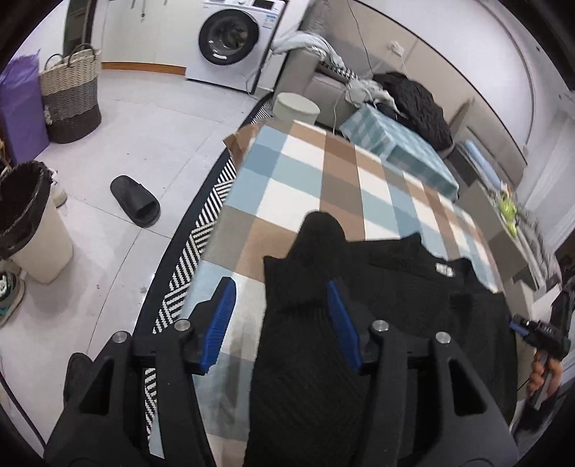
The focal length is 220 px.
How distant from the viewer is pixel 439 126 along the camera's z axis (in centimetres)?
137.7

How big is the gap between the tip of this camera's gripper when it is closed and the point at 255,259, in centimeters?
9.6

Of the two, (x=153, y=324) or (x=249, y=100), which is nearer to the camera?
(x=153, y=324)

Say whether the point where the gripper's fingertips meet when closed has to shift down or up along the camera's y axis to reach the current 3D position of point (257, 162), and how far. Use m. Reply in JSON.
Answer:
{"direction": "up", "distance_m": 0.132}

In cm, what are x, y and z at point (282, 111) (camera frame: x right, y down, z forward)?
(1.0, -83.3, 145.1)

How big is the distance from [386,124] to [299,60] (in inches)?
30.27

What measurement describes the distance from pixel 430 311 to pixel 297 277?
0.215m

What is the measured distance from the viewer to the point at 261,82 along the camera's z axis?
5.799 ft

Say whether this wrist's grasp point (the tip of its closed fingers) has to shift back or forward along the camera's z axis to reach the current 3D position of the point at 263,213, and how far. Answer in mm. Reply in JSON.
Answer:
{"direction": "forward", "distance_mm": 133}

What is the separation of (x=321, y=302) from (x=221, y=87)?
2.236 m

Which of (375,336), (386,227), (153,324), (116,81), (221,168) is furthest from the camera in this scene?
(116,81)

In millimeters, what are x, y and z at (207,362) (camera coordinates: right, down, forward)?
(-25, 45, 62)

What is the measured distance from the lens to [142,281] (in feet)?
2.103

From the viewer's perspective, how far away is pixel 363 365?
6.2cm

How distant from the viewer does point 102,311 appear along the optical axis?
20.45 inches

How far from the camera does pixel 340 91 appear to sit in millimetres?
1454

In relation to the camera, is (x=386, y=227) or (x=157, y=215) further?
(x=157, y=215)

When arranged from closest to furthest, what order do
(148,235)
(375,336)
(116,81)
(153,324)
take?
(375,336), (153,324), (148,235), (116,81)

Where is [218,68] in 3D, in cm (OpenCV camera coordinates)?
(-57.7, -147.6, 161.0)

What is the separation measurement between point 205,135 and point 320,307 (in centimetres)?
133.3

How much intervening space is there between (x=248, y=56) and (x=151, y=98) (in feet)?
2.996

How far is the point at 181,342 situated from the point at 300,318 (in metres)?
0.136

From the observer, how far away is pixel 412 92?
55.25 inches

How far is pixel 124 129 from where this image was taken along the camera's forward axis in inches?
41.49

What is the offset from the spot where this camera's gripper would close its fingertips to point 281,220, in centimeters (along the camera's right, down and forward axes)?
(0.1, -4.4, 13.6)

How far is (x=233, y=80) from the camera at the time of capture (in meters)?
1.718

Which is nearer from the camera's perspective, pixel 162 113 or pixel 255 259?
pixel 255 259
